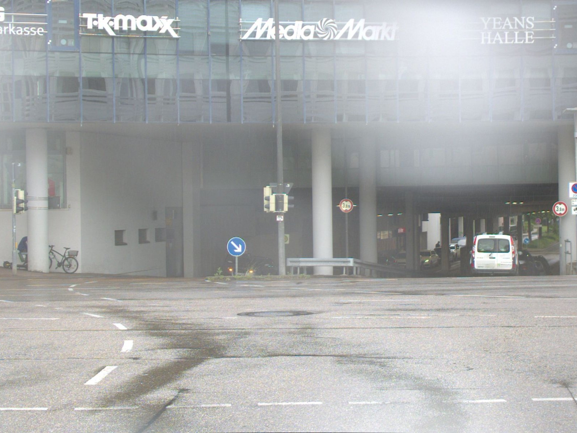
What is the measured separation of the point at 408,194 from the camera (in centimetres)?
6855

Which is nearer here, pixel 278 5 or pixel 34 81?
pixel 34 81

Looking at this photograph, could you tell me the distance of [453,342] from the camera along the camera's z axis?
1434 centimetres

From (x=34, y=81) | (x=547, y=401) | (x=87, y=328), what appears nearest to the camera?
(x=547, y=401)

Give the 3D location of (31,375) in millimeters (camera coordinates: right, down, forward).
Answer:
(-2474, 1519, 11903)

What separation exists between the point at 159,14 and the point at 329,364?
35.4m

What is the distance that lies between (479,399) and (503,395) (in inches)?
10.8

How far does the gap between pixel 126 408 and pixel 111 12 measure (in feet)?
119

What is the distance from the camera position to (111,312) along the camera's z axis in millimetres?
20984

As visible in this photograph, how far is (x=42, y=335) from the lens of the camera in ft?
53.9

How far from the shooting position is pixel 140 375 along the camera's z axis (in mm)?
11879

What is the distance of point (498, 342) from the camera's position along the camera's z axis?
566 inches

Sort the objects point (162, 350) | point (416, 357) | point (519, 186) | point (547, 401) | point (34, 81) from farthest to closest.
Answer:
point (519, 186) > point (34, 81) > point (162, 350) > point (416, 357) > point (547, 401)

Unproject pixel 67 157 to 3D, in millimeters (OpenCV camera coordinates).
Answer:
(-8854, -2336, 49597)

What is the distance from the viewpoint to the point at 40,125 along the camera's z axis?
153ft

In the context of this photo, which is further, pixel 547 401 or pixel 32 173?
pixel 32 173

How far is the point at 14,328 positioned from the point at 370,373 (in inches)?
299

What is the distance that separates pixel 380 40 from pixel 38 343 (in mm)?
33826

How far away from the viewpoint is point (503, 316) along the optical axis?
1857cm

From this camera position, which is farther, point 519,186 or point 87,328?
point 519,186

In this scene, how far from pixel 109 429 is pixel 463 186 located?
59330 mm

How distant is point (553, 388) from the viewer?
10365 mm

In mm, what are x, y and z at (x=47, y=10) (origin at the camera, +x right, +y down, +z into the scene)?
(-8603, -7287, 44098)
